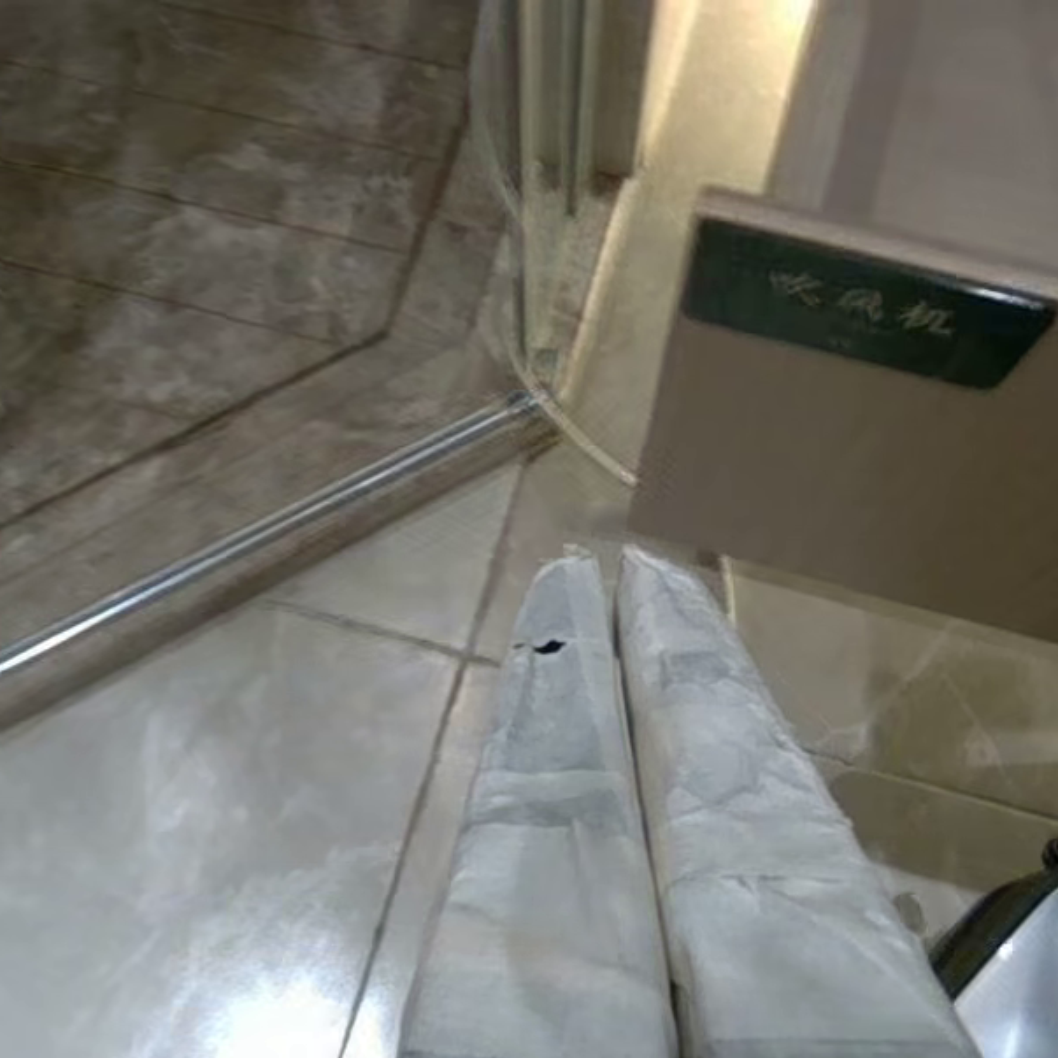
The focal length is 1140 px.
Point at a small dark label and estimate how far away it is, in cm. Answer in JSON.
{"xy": [776, 288], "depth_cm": 32.2}
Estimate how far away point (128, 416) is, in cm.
78.3
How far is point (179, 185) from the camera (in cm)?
83.0
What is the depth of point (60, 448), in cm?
77.9
